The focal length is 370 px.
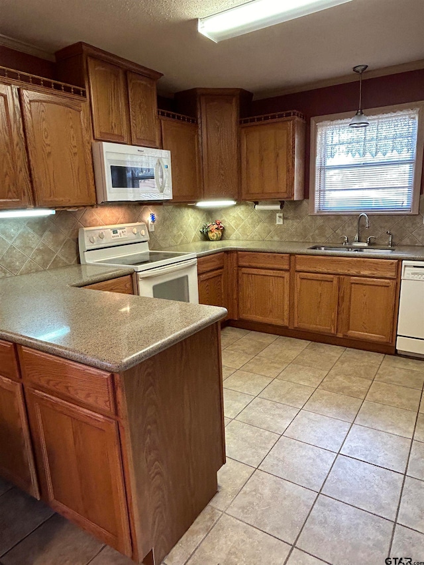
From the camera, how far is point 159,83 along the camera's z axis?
11.3ft

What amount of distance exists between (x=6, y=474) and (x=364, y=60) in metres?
3.69

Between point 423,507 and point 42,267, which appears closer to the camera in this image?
point 423,507

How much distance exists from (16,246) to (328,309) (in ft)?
8.51

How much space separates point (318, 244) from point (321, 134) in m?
1.09

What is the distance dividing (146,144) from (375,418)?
8.71ft

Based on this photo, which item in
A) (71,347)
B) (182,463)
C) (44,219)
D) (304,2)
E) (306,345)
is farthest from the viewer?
(306,345)

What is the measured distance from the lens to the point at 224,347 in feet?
11.5

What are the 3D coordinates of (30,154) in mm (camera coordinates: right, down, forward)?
(-1123, -794, 2291)

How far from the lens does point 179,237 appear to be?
13.3 ft

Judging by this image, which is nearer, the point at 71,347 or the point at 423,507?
the point at 71,347

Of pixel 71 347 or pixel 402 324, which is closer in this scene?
pixel 71 347

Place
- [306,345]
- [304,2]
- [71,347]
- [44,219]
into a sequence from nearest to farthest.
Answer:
1. [71,347]
2. [304,2]
3. [44,219]
4. [306,345]

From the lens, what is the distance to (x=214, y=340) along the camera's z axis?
5.29ft

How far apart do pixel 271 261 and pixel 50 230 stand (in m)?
1.96

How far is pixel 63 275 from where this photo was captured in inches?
100

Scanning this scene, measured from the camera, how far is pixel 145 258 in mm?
3113

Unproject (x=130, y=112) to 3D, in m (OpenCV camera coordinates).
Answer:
(-0.64, -1.33, 2.92)

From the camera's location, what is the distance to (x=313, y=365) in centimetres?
306

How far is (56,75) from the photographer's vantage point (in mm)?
2691

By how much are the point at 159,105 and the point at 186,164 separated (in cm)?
67

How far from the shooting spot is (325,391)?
2641mm

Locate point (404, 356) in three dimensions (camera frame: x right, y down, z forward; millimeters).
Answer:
(1642, 627, 3166)
